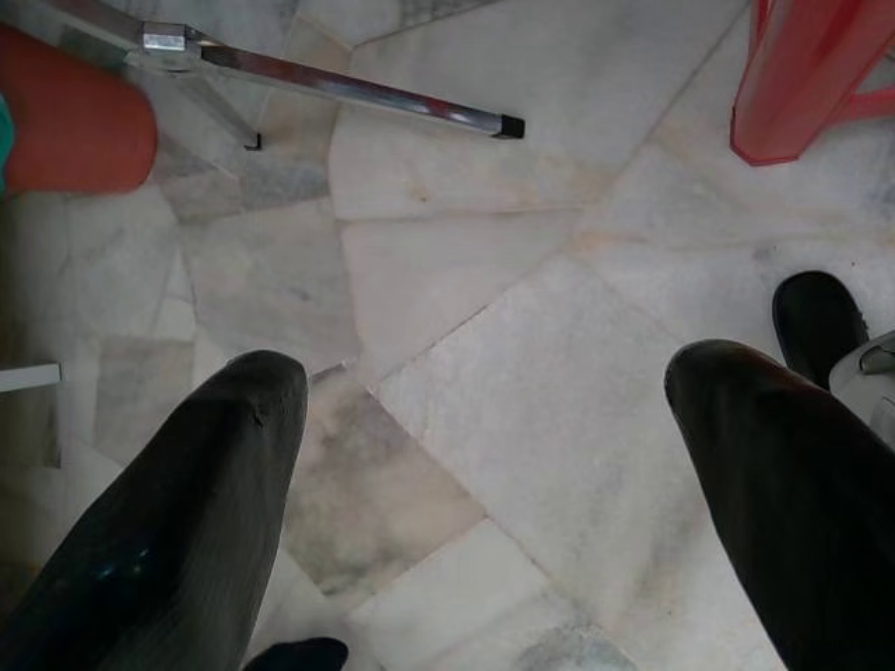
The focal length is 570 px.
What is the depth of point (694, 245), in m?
0.590
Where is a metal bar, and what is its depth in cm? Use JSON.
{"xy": [249, 66], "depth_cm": 48.4}
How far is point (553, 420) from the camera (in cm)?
66.2
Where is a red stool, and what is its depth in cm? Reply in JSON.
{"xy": [815, 49], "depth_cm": 33.0}
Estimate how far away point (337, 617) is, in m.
0.824
